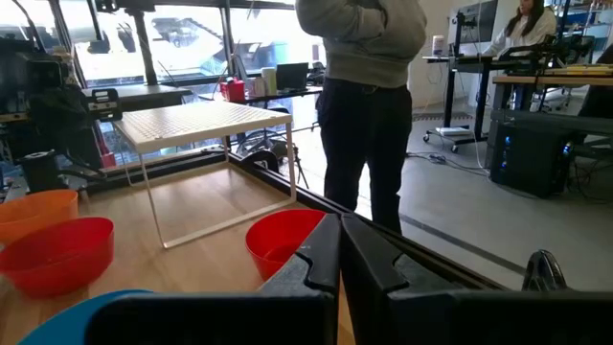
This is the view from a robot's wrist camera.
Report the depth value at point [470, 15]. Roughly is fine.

Close to 3.2 m.

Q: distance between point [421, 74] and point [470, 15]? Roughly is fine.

approx 0.8 m

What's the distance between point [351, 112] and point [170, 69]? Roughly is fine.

I'd say 3.1 m.

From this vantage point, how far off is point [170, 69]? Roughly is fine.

Roughly 3.4 m from the viewpoint.

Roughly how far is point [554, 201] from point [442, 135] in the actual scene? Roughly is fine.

roughly 1.4 m

